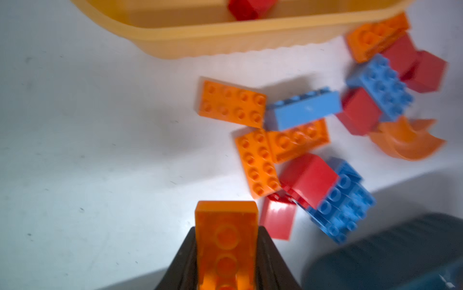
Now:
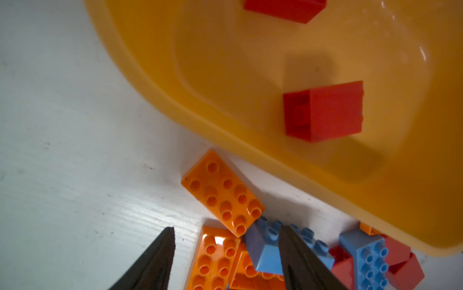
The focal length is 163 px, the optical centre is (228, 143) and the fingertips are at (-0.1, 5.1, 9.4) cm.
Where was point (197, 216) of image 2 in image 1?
[225, 135]
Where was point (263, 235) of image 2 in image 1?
[272, 108]
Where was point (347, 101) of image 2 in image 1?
out of view
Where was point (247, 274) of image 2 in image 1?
[284, 149]
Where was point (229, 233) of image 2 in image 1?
[253, 128]
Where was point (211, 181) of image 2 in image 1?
[217, 99]
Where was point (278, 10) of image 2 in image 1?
out of view
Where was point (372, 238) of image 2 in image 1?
[369, 60]
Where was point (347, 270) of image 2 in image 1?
[363, 99]
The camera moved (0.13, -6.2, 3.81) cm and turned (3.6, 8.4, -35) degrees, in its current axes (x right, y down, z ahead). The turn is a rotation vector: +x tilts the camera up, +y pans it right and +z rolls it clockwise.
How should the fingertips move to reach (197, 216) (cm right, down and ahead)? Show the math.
Match in image 1: (225, 135)
Lens distortion: small
With the camera's turn undone = (225, 135) rotated by (-3.6, -8.4, 35) degrees = (205, 137)
Shift in y = 137 - 216 = -79 px
Pixels from centre = 137 - 143 = -6 px
Depth = (focal length * move down - pixels from centre * move ahead) / shift = (163 * (-6.2) - (-6) * 3.81) / (-79) = (-1010.6 - (-22.86)) / (-79) = -987.74 / (-79) = 12.5 cm
Right of the camera ≈ -2.4 cm
Down from the camera ≈ 5.2 cm
From the fingertips = (right, down, depth) - fingertips = (-2.4, 5.2, 12.5) - (-0.1, 5.1, 9.4) = (-2.3, 0.1, 3.1) cm
If I closed now, would that point be between the fingertips? no
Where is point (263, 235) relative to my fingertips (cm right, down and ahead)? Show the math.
Match in image 1: (272, 108)
Lens distortion: small, but non-square pixels can throw off triangulation
Estimated depth ≈ 12.1 cm
Right of the camera ≈ 2.6 cm
Down from the camera ≈ 6.4 cm
From the fingertips = (right, down, depth) - fingertips = (2.6, 6.4, 12.1) - (-0.1, 5.1, 9.4) = (2.7, 1.3, 2.7) cm
If I closed now, would that point be between the fingertips? no
